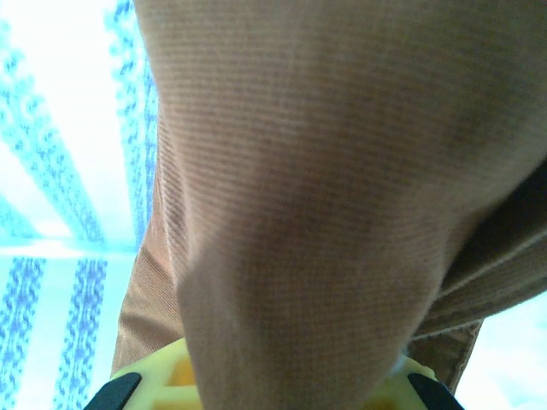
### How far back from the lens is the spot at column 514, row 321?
30.5 centimeters

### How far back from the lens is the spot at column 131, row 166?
47.8 centimeters

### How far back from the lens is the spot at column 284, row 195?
5.2 centimeters

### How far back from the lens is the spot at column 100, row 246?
83.4 centimeters

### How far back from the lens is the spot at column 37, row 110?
34.3 centimeters

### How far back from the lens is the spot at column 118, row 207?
63.2 centimeters

